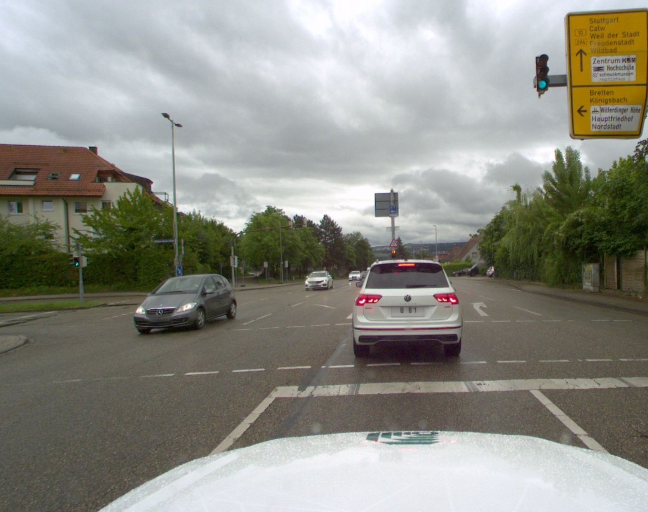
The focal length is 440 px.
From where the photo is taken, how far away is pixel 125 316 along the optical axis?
20983 mm

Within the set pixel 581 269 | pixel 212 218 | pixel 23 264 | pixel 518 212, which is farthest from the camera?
pixel 212 218

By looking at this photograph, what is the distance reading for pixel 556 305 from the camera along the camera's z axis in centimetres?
1525

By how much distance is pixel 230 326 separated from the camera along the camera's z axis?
44.1 feet

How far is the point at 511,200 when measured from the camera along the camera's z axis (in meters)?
39.3

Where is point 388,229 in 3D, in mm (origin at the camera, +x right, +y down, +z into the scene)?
(5714, -2168, 36823)

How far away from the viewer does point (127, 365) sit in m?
8.46

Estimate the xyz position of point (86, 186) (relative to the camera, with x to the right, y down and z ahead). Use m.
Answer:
(-21.75, -6.46, 46.15)

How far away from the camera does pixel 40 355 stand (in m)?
10.9

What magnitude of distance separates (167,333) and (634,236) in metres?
18.1

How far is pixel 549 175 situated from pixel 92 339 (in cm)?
2257

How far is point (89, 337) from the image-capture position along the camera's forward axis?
13.8m

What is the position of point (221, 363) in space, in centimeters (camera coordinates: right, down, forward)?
(-164, 179, 774)

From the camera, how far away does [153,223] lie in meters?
39.3

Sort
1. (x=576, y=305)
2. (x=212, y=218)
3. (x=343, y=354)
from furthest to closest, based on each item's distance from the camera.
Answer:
(x=212, y=218) → (x=576, y=305) → (x=343, y=354)

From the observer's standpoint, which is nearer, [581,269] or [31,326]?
[31,326]

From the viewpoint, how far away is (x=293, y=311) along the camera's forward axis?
659 inches

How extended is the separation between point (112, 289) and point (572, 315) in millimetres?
35405

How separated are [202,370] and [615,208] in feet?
59.4

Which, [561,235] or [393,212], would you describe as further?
[393,212]

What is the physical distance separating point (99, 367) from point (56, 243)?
42122 millimetres

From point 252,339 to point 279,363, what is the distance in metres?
3.34
